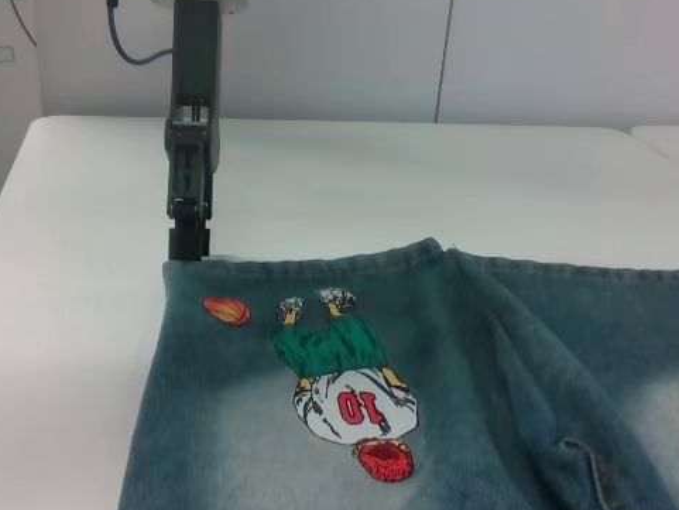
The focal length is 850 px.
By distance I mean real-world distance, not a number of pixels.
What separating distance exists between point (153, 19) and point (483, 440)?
1.792ft

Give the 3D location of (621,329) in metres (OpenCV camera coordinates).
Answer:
(0.166, 0.044, 0.512)

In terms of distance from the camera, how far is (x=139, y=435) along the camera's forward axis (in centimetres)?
39.8

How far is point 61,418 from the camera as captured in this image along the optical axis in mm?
413

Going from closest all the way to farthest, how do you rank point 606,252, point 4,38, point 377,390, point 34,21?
point 377,390 → point 606,252 → point 34,21 → point 4,38

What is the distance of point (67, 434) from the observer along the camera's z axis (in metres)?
0.40

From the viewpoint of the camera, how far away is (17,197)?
2.102ft

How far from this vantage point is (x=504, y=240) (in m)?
0.61

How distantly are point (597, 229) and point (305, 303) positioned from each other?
0.822 feet

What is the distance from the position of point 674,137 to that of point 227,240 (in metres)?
0.51

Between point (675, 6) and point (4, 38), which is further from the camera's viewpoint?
point (4, 38)

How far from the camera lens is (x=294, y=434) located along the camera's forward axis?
40.5 centimetres

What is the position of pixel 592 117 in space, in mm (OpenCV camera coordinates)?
(261, -142, 892)

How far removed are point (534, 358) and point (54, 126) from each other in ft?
1.75

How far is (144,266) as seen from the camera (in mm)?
554

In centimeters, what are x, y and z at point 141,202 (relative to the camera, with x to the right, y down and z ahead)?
(-15.0, -4.0, 64.6)

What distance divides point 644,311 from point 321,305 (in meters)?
0.20

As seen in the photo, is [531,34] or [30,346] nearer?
[30,346]

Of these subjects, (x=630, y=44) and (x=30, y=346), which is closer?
(x=30, y=346)

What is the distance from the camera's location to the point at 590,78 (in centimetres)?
86.9

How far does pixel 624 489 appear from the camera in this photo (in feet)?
1.18

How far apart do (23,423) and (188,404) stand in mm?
78

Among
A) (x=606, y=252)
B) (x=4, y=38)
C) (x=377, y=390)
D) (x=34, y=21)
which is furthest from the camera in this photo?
(x=4, y=38)
